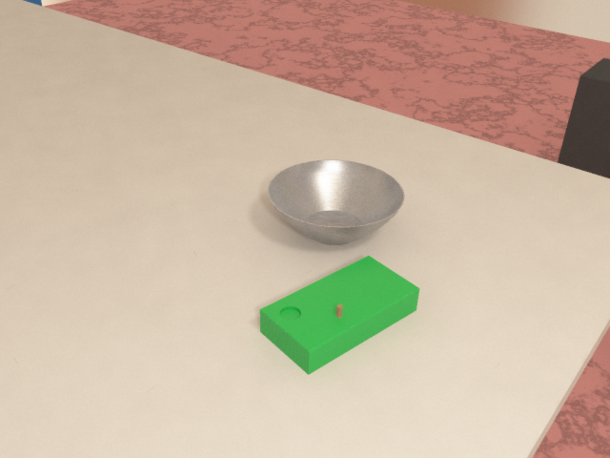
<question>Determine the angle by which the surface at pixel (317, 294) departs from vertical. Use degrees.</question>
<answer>90 deg.</answer>
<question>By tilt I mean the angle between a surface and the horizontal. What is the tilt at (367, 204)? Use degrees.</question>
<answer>45 deg.</answer>
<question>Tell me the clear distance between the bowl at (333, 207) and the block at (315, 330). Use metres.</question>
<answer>0.028 m.</answer>
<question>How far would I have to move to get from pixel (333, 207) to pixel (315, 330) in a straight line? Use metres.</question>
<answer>0.260 m.</answer>
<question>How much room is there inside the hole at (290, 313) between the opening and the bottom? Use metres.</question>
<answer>0.004 m.</answer>
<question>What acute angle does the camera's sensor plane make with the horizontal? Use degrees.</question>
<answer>57 deg.</answer>
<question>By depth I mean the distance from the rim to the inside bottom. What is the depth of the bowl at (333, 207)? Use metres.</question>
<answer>0.051 m.</answer>
